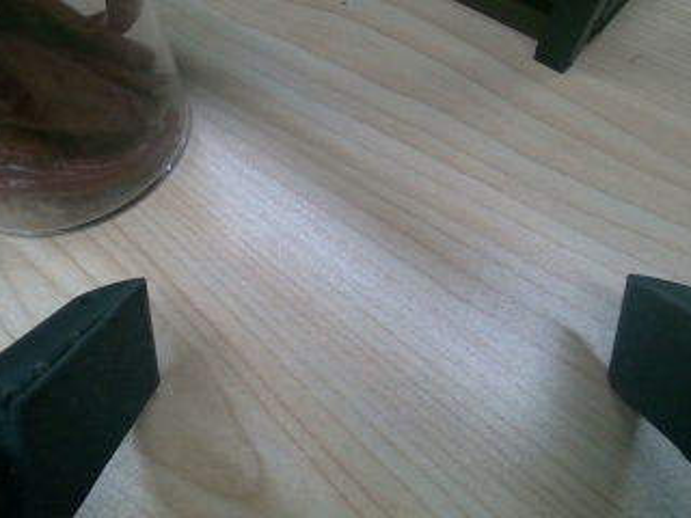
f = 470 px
The camera sees the wooden-lidded jar at (29,106) at a depth of 8.6 centimeters.
Judging by eye, pixel (430,236) is 11.1 centimeters from the camera.
Looking through the camera, pixel (396,80) is about 13.4 centimeters away.
Depth-wise, of pixel (592,460) and pixel (635,173), the nearer is pixel (592,460).
Along the camera's viewing axis, pixel (499,115) is 12.9 centimeters out.
Seen from the camera, pixel (7,186) lies at a depth of 9.5 centimeters.
The camera is separated from pixel (327,402) by 9.3 centimeters.
The distance of the wooden-lidded jar at (29,106) from pixel (635,173) is about 13.8 centimeters.
